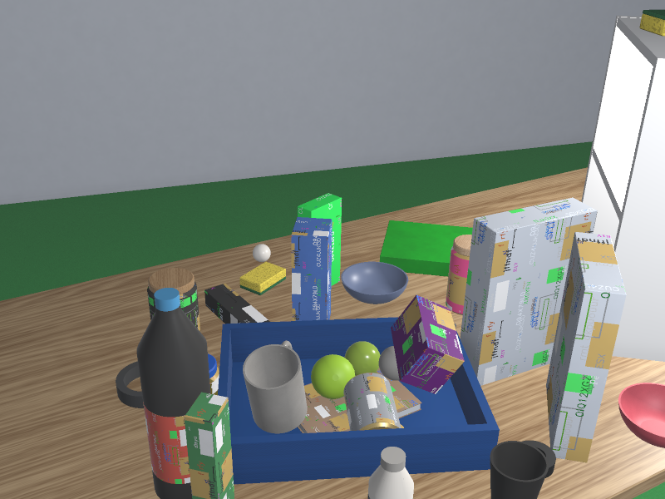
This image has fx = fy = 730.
1. Work out whether the point at (334, 476) or the box at (311, 269) is the more distant one.
The box at (311, 269).
2. Which is the more distant of the point at (397, 248) and the point at (550, 419)?
The point at (397, 248).
3. What's the distance from my viewpoint to the point at (376, 429)?
Approximately 103.7 centimetres.
4. In this picture, how far from the camera is the mug at (278, 401)?
Approximately 107.0 centimetres.
5. Report the point-to-point distance between the point at (440, 381) and the box at (311, 269).
Approximately 32.1 centimetres.
6. what is distance of the point at (411, 471) to the camera
Approximately 106.1 centimetres.
